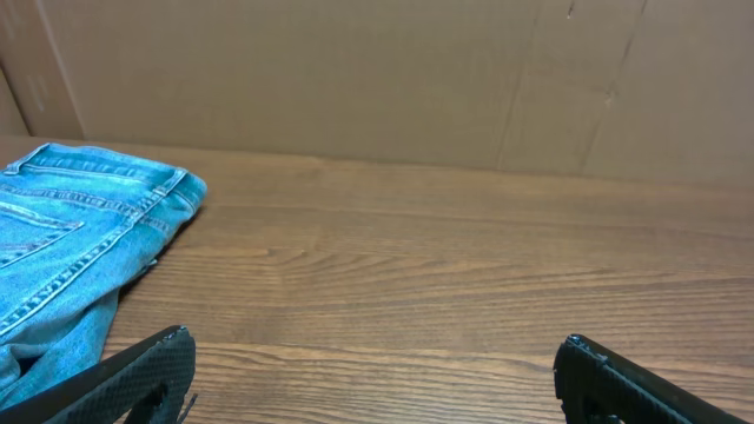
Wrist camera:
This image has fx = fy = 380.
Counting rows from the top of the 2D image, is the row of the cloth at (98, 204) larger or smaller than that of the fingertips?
smaller
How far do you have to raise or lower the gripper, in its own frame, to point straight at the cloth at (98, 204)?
8.0 cm down
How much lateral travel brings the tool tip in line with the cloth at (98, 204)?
26.8 cm left
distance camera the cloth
36.2 cm
